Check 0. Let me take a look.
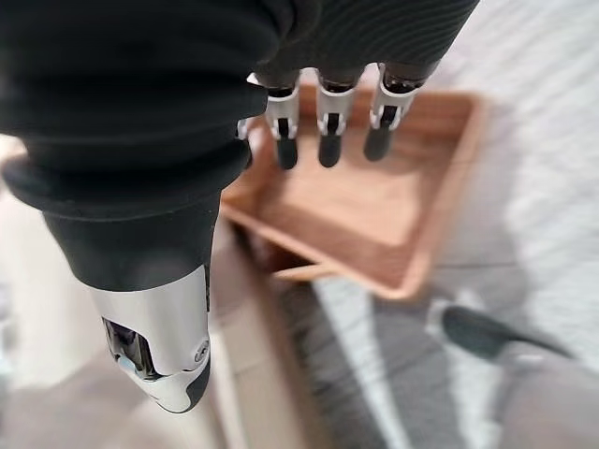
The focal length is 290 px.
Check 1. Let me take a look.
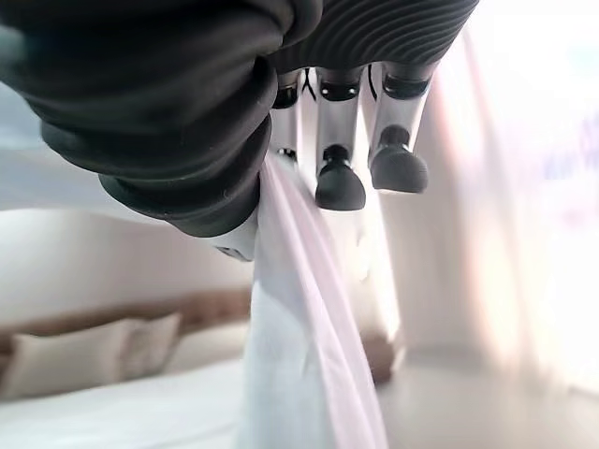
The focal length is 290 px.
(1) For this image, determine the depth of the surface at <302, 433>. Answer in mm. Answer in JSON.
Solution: {"answer_mm": 125}
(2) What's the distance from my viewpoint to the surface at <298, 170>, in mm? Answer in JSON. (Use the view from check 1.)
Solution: {"answer_mm": 106}
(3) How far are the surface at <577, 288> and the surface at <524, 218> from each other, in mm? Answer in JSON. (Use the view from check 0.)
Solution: {"answer_mm": 130}
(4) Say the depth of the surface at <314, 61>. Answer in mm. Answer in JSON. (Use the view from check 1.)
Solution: {"answer_mm": 82}
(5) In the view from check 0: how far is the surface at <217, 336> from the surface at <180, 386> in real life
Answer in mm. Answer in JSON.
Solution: {"answer_mm": 363}
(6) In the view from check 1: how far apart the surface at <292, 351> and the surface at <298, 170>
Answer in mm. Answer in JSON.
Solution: {"answer_mm": 80}
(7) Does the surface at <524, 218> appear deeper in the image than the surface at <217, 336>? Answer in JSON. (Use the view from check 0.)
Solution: {"answer": true}
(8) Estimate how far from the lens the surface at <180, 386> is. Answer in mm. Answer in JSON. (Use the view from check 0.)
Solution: {"answer_mm": 93}
